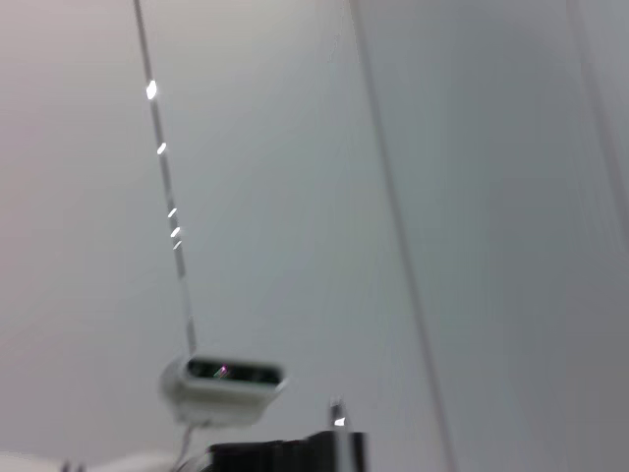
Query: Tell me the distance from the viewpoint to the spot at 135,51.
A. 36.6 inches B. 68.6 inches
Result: A
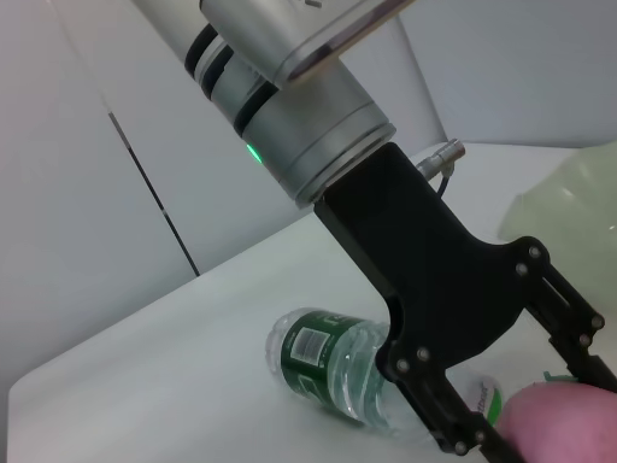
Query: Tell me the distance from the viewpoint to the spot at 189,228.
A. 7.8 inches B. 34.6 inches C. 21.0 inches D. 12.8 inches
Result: B
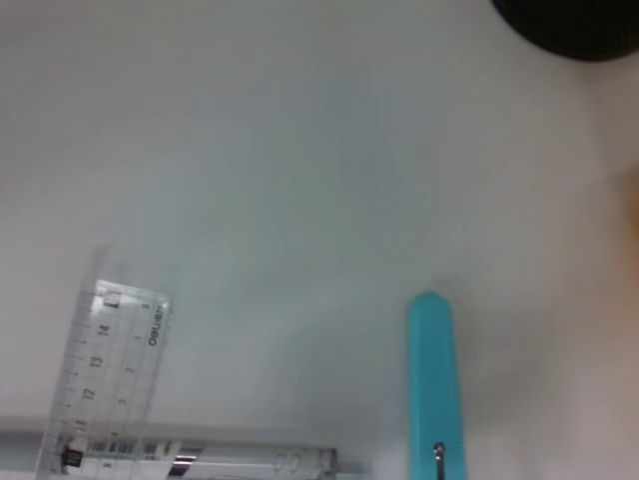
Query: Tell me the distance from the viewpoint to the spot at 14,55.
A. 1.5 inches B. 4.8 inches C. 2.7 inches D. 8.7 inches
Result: D
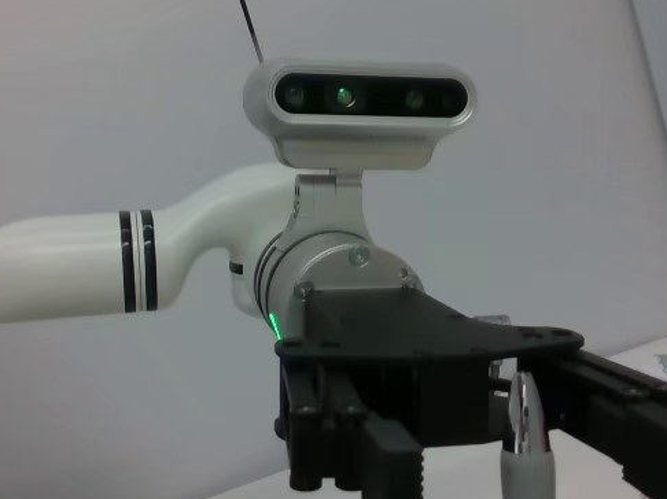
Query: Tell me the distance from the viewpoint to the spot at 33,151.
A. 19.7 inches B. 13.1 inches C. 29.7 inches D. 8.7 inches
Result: C
